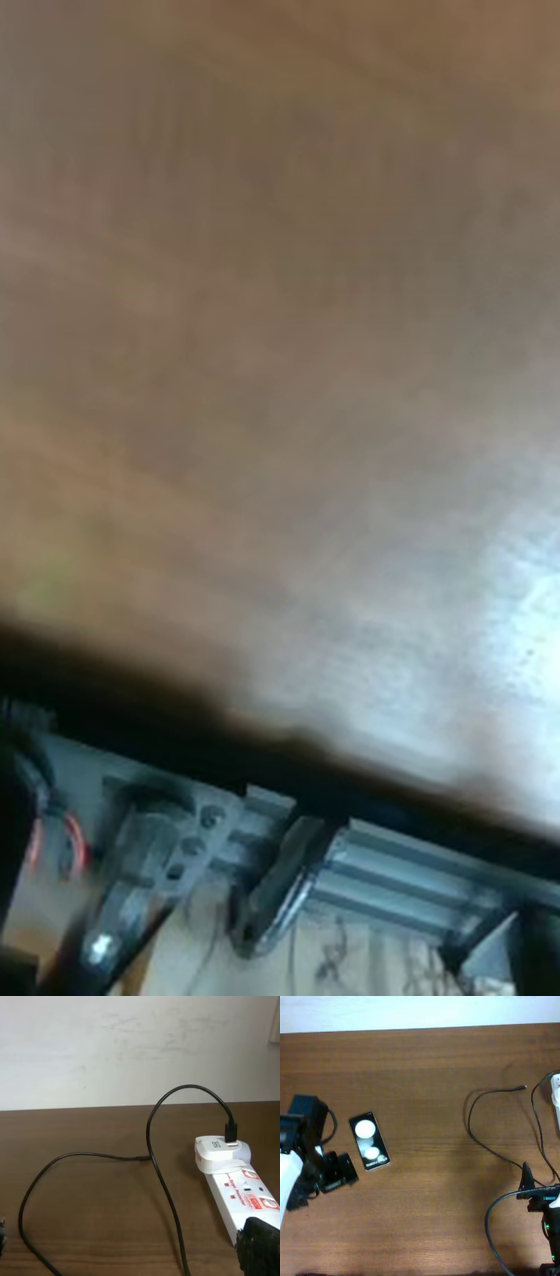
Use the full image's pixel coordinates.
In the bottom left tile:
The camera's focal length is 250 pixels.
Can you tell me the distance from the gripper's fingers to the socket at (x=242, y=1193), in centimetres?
26.1 centimetres
